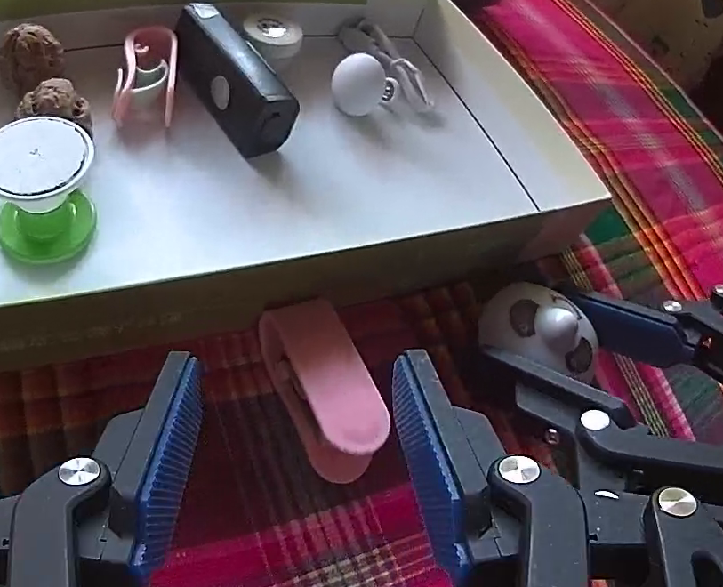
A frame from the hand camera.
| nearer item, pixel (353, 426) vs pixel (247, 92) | Pixel (353, 426) |
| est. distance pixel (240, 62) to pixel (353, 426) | 13 cm |
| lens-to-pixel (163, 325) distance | 13 cm |
